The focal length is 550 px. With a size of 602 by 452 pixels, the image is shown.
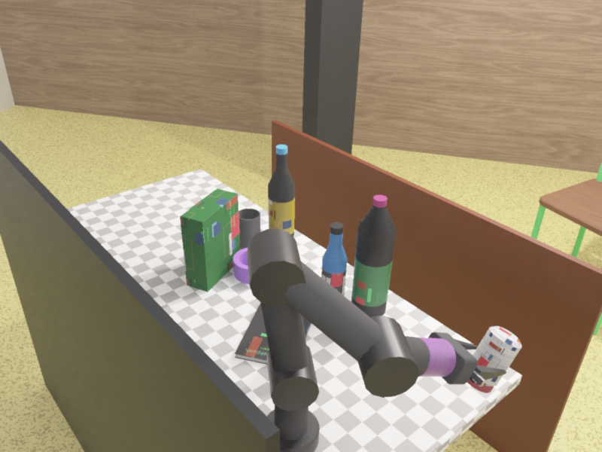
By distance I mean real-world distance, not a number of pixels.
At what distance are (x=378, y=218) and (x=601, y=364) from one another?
148.8cm

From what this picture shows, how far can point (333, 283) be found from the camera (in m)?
1.327

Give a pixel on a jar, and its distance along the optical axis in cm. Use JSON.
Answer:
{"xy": [495, 354], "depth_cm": 97.7}

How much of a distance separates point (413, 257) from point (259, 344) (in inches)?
30.05

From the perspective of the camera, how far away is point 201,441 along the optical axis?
0.801m

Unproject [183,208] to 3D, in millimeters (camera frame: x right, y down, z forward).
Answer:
(-380, -57, 1800)

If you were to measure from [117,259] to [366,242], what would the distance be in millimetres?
724

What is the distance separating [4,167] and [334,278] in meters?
0.816

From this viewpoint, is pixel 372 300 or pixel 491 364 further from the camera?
pixel 372 300

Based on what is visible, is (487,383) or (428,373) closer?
(428,373)

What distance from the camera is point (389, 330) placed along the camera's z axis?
82.1cm

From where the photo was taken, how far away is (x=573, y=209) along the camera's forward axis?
229.5 centimetres

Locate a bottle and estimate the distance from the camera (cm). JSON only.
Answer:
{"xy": [335, 259], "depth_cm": 129.7}

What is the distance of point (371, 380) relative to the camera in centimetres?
79.2

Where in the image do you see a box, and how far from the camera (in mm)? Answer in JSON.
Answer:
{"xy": [210, 239], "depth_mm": 1371}

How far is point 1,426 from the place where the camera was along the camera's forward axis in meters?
1.854

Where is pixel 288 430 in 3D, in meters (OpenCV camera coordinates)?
(-0.022, 0.366, 0.992)

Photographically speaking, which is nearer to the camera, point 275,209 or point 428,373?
point 428,373

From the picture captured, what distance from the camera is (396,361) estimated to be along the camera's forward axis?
77.8 centimetres

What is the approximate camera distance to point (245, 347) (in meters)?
1.238
